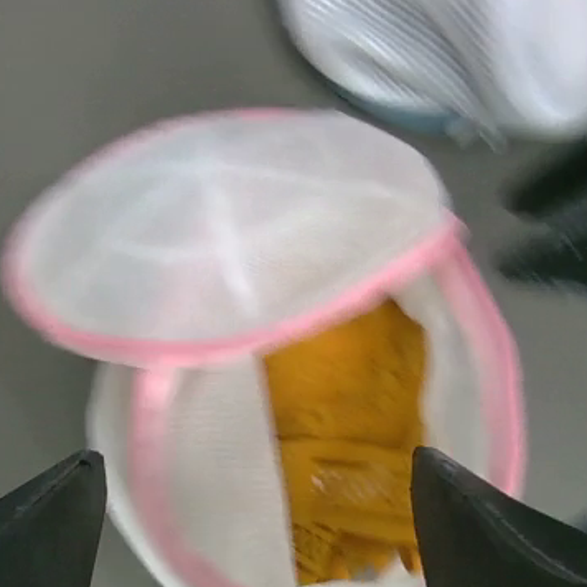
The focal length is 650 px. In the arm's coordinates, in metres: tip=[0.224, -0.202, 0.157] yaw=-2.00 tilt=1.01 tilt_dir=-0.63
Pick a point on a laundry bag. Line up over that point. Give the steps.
Laundry bag: pixel (218, 241)
Spot straight below the gripper: (200, 460)
Offset right in the image ≈ 0.005 m
Offset up in the image ≈ 0.071 m
Image right, in the arm's axes = (cos(yaw), sin(yaw)) = (cos(-2.00), sin(-2.00)) = (-0.416, -0.909)
Image up, in the arm's axes = (-sin(yaw), cos(yaw)) = (0.909, -0.416)
Move = offset right · image right + offset up · image up = 0.005 · (-0.416, -0.909) + 0.071 · (0.909, -0.416) = (0.062, -0.034) m
Target = tip + move = (0.224, -0.202) + (0.062, -0.034) = (0.286, -0.236) m
Length of the move = √(0.062² + (-0.034)²) = 0.071 m
Lined up before moving (within 0.02 m)? 0.071 ≥ 0.02, so no
